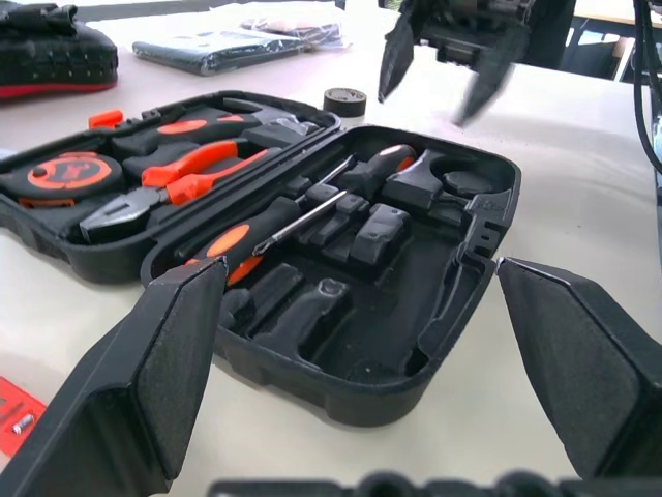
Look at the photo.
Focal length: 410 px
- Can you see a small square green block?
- no
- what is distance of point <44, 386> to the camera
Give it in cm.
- 15.9 cm
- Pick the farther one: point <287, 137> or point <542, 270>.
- point <287, 137>
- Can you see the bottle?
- no
